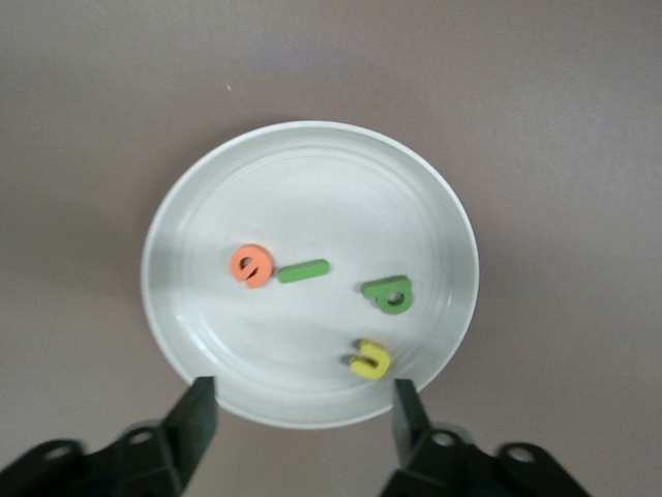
The estimated depth of the surface at (230,472) from the camera is 31.2 cm.
The real-world distance between the surface at (134,260) and the surface at (230,472) is approximately 18.4 cm.
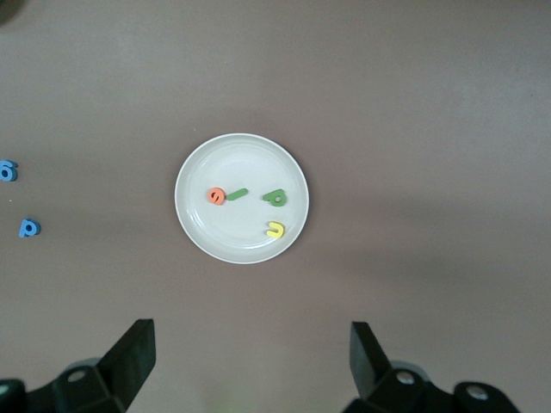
The estimated depth of the surface at (495,119) from the camera is 46.9 cm.
The real-world distance between the surface at (183,194) and the surface at (495,119) is approximately 46.6 cm.
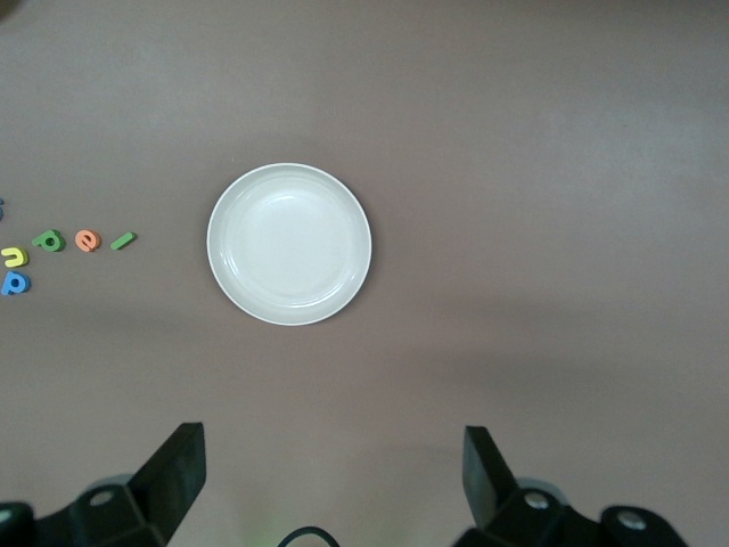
The estimated depth of the surface at (469,472) from the camera is 14.0 cm.
The real-world distance between the surface at (469,472) and the surface at (277,307) is approximately 45.1 cm.
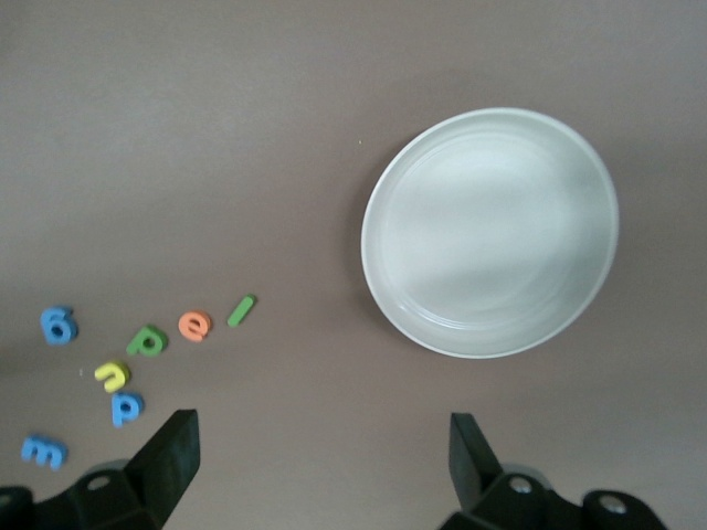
The estimated depth of the surface at (506,56) from the camera is 31.8 cm.
The real-world distance between the surface at (506,56) and the surface at (386,394) is approximately 30.1 cm.
